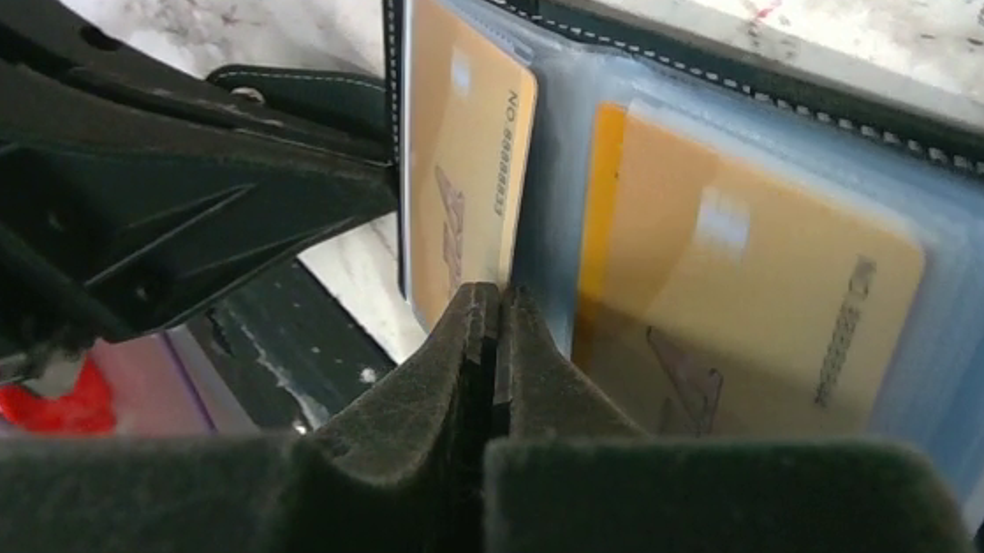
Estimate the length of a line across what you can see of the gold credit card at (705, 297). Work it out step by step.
Actual size ≈ 5.6 cm
Edge pixels: (583, 245), (884, 373)
Size in the image = √((884 - 583)² + (373 - 245)²) = 327 px
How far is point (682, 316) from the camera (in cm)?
13.1
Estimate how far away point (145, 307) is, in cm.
19.9
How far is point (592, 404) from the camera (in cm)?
8.7
